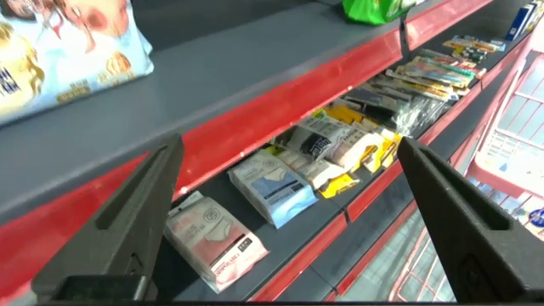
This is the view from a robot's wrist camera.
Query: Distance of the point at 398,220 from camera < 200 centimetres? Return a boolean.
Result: True
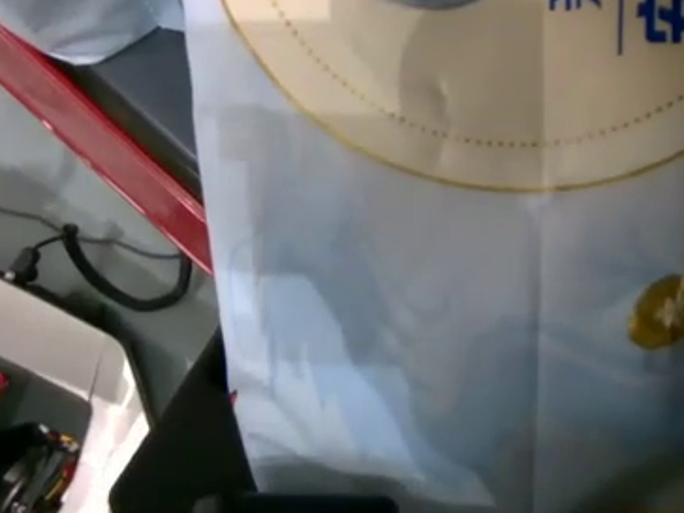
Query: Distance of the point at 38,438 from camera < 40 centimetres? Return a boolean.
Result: False
